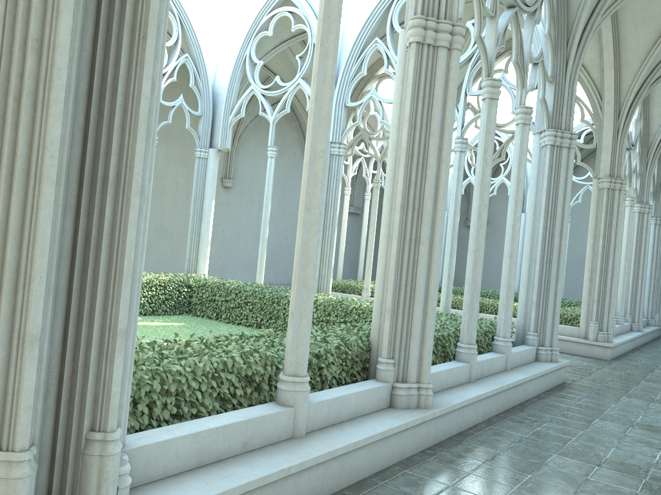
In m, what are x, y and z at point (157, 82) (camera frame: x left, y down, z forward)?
(0.91, -0.87, 3.00)

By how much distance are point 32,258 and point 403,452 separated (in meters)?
3.70

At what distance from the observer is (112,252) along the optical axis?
8.85 feet

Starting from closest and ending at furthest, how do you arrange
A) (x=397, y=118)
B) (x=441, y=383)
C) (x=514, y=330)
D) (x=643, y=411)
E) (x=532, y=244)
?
(x=397, y=118), (x=441, y=383), (x=643, y=411), (x=532, y=244), (x=514, y=330)

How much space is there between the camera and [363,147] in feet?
65.8

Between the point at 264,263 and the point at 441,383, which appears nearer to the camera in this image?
the point at 441,383

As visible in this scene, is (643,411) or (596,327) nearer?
(643,411)

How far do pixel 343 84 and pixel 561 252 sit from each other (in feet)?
18.3

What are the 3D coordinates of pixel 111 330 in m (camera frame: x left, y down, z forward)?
(1.03, 0.39, 2.69)

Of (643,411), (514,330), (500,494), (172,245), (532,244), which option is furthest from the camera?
(172,245)

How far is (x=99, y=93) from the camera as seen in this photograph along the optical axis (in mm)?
2713

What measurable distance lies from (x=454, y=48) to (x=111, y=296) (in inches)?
165

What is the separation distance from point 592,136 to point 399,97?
2091 centimetres

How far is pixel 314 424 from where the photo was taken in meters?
4.44

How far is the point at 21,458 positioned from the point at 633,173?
668 inches

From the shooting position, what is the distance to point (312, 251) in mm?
4283

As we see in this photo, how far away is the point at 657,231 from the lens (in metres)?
19.4

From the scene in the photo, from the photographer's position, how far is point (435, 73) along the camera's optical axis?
5.49m

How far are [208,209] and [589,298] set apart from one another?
9260 mm

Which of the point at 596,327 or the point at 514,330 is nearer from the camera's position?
the point at 596,327

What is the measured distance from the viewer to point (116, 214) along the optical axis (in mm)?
2697

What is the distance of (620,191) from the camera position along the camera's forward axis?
13.0 m

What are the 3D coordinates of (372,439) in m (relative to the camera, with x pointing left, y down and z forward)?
(-0.33, 1.50, 4.48)
